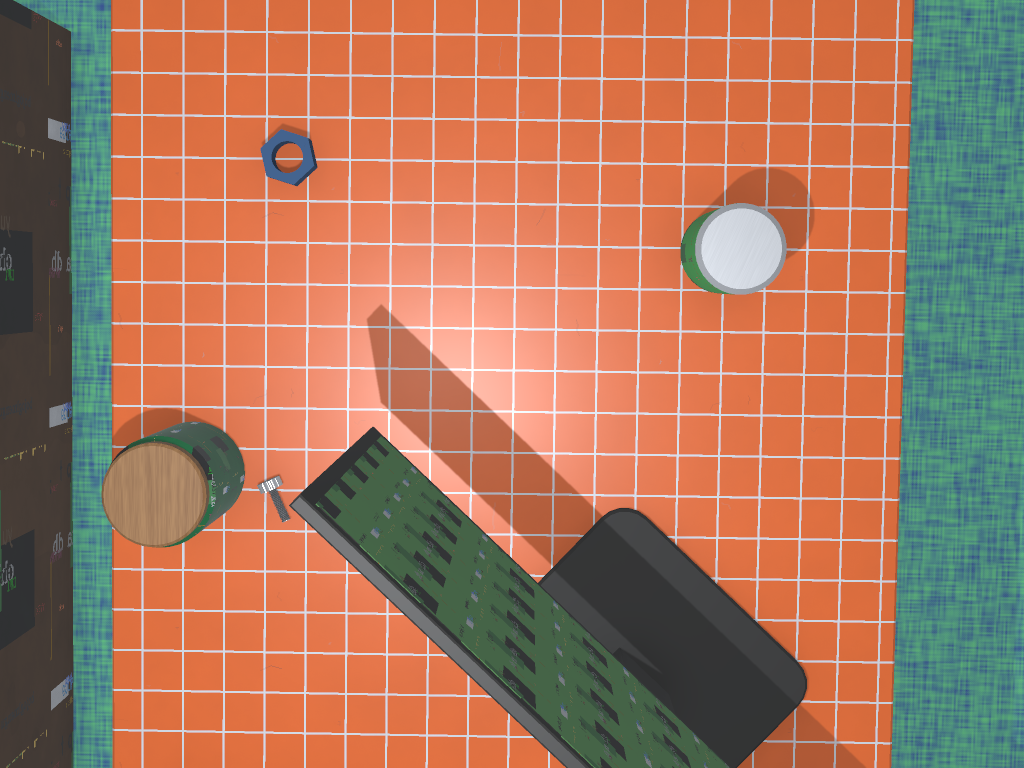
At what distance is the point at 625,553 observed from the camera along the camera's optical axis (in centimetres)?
126.4

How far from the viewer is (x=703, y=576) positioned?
4.148ft

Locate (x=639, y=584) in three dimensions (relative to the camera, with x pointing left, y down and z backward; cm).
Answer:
(-10.2, 16.1, -126.5)

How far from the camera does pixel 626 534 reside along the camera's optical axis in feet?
4.143

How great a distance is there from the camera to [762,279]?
1137 mm

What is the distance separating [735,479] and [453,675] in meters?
0.278

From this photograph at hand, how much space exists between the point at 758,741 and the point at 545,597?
0.915 feet

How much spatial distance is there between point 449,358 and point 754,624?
1.065ft

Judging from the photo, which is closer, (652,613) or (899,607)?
(652,613)

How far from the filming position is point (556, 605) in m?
1.115

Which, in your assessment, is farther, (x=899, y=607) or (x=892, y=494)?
(x=899, y=607)

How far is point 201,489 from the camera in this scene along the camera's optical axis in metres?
1.130

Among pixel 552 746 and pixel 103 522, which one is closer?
pixel 552 746

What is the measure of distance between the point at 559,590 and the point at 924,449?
1.049 meters

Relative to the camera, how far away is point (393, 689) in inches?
50.53

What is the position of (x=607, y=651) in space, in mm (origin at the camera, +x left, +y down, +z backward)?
(-68, 191, -1127)

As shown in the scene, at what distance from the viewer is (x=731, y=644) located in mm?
1268
